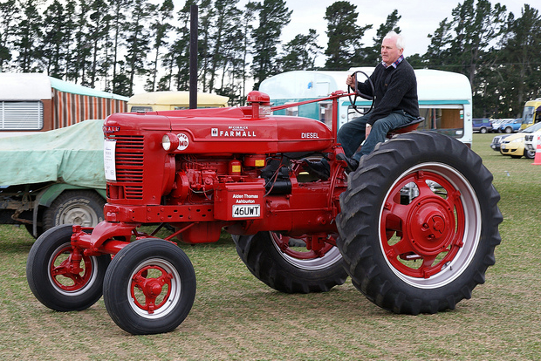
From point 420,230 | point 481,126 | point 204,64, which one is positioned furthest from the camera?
point 481,126

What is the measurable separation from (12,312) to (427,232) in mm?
3357

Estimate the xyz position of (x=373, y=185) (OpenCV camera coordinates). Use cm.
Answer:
(76, 4, 521)

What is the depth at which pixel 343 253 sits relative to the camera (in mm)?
5236

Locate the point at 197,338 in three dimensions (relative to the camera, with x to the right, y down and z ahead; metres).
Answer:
(-0.49, 1.07, 4.74)

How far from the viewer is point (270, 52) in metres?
52.8

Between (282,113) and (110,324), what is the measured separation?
11863mm

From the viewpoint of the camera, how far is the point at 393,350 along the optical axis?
4.40 m

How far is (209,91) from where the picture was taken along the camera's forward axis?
5168 cm

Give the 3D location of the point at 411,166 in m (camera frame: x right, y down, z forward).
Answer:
(1.09, -0.11, 5.44)

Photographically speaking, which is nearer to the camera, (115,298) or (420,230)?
(115,298)

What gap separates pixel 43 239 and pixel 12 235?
5468mm

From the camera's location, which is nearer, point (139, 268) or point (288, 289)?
point (139, 268)

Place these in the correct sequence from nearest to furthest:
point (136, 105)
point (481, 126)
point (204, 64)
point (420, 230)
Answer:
point (420, 230) < point (136, 105) < point (204, 64) < point (481, 126)

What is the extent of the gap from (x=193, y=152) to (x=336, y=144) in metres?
1.37

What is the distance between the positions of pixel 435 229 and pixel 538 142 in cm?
2267

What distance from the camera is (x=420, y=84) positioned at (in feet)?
54.3

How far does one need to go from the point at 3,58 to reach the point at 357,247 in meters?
41.2

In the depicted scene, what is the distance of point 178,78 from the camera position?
5079 centimetres

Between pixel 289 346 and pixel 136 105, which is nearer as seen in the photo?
pixel 289 346

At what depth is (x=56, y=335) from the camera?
487 centimetres

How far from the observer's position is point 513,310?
17.8ft

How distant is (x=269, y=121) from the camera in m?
5.67
